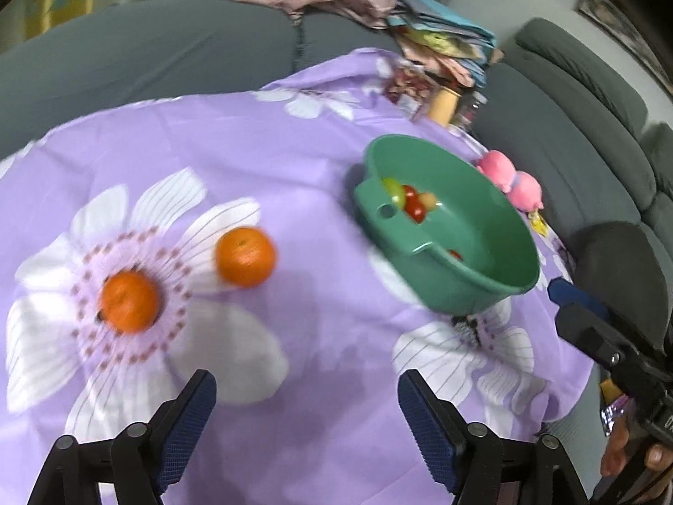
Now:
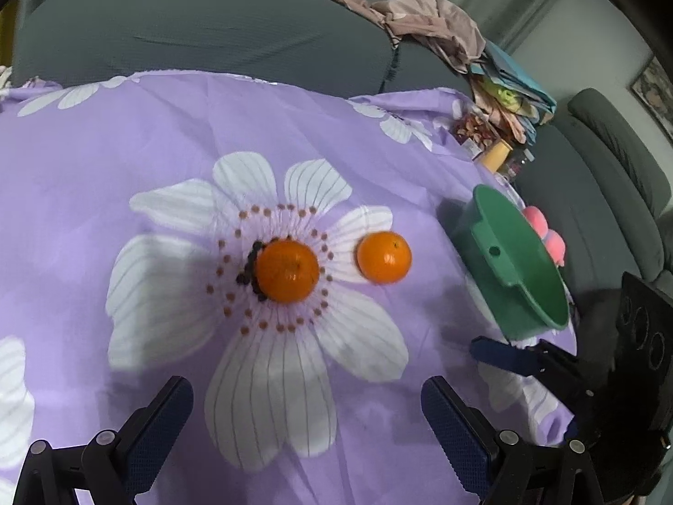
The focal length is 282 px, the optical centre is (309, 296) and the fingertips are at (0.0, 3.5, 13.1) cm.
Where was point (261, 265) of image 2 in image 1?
[101, 302]
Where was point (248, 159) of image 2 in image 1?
[110, 196]
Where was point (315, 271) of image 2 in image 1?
[155, 295]
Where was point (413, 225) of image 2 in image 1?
[291, 208]
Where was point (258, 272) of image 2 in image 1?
[102, 309]
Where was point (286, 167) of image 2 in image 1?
[142, 192]
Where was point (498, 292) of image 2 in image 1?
[410, 263]
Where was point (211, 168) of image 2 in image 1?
[72, 219]
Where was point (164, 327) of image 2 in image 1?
[35, 372]
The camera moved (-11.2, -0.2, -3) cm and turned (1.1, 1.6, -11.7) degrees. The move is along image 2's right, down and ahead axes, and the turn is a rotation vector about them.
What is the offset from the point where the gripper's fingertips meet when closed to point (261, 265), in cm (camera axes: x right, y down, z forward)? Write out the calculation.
Same point in image 1: (101, 302)
Lens distortion: too large to triangulate
Depth: about 17.9 cm
Right of the camera = (x - centre x) * depth / focal length = (261 - 309) * 17.9 / 282 = -3.0 cm
Down from the camera = (y - centre y) * depth / focal length = (265 - 296) * 17.9 / 282 = -2.0 cm
From the fingertips = (right, down, depth) - fingertips = (-3.0, -2.0, 17.9) - (0.0, 3.5, 13.1) = (-3.0, -5.5, 4.8) cm
Between the fingers? no
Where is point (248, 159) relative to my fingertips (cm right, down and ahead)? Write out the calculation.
Same point in image 1: (110, 196)
Lens distortion: too large to triangulate
Depth: about 23.1 cm
Right of the camera: about -5.6 cm
Down from the camera: about -12.5 cm
From the fingertips = (right, down, depth) - fingertips = (-5.6, -12.5, 23.1) - (0.0, 3.5, 13.1) = (-5.6, -16.0, 10.0) cm
Between the fingers? no
